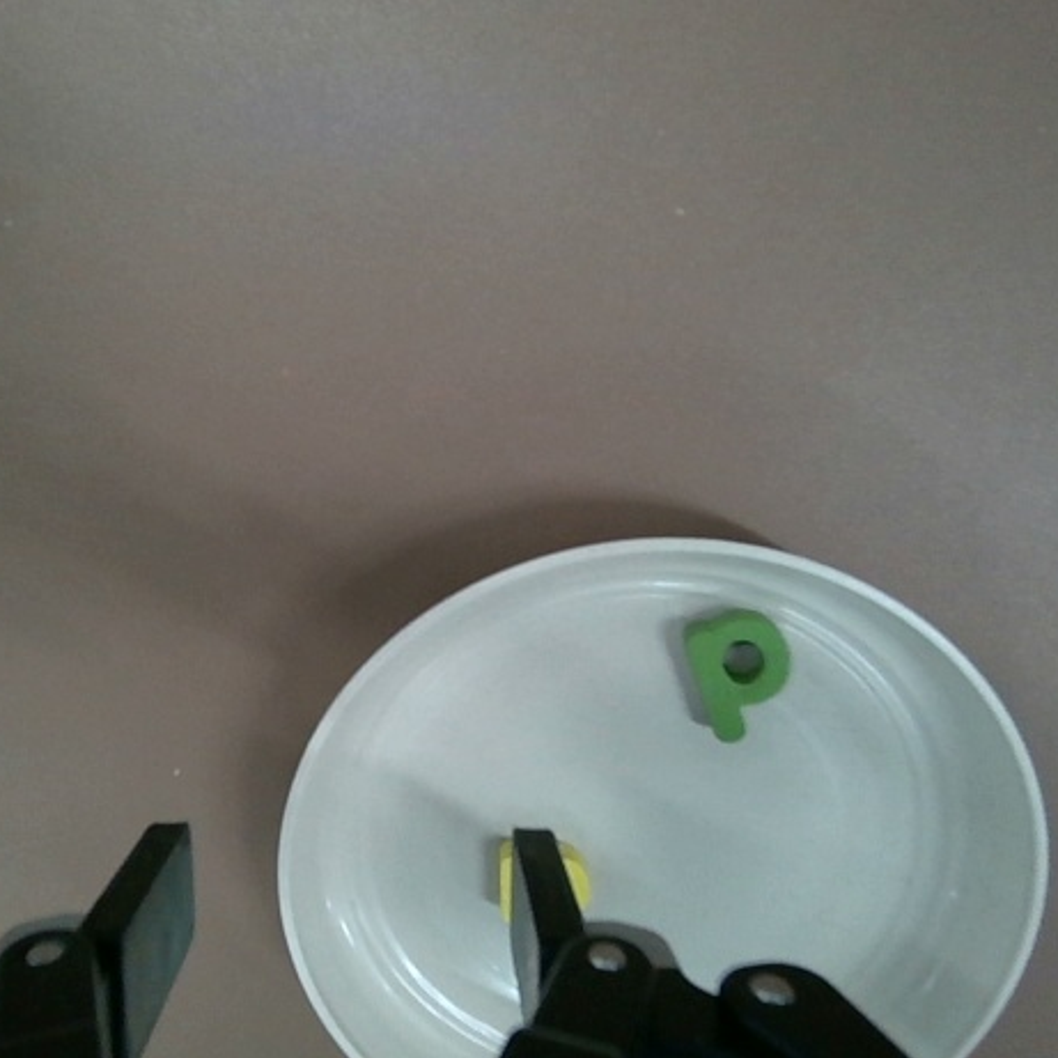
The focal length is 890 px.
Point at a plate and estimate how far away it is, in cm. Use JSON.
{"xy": [859, 843], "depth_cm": 24.8}
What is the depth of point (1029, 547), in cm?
22.8
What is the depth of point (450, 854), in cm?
25.8
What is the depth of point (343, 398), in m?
0.232
